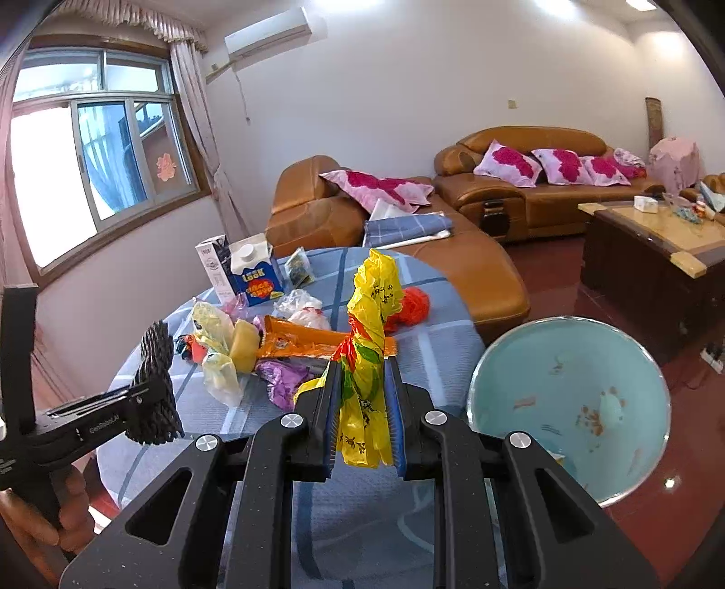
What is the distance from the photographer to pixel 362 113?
7.172ft

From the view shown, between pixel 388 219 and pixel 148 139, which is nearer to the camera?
pixel 388 219

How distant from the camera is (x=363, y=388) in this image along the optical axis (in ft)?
0.38

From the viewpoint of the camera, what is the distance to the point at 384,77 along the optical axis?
2.00 meters

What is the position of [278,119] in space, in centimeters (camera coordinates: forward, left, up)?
(221.2, 76.3, 170.3)

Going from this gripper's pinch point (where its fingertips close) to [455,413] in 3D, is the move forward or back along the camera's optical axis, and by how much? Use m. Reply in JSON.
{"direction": "forward", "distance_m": 0.074}

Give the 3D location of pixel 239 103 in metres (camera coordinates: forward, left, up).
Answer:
(2.103, 1.178, 1.923)

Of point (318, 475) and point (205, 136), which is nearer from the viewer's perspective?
point (318, 475)

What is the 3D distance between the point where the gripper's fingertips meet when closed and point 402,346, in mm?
158

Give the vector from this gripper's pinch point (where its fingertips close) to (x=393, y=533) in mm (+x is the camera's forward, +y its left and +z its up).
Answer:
(2, -21, -114)

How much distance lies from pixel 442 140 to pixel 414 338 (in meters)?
2.59

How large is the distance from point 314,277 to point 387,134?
91.52 inches

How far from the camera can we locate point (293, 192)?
1.42 meters

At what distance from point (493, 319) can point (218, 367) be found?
0.76 metres

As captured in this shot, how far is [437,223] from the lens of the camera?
1.12m

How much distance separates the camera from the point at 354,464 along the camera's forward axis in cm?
10.6

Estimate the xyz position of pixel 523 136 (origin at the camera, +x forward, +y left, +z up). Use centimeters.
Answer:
(188.6, -148.1, 144.4)

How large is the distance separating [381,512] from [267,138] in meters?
2.87

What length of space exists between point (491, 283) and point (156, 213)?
2.08m

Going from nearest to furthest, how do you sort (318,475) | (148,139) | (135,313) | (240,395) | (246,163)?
(318,475) < (240,395) < (135,313) < (148,139) < (246,163)

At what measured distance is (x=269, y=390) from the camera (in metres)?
0.25

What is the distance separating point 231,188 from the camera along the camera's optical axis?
2336 mm

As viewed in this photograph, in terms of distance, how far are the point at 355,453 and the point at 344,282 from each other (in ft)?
1.20

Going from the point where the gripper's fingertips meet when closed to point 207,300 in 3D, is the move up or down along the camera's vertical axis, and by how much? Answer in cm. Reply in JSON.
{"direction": "up", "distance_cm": 3.1}

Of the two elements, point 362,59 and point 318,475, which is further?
point 362,59

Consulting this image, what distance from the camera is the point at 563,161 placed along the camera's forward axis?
5.411 ft

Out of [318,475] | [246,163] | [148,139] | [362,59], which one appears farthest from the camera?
[246,163]
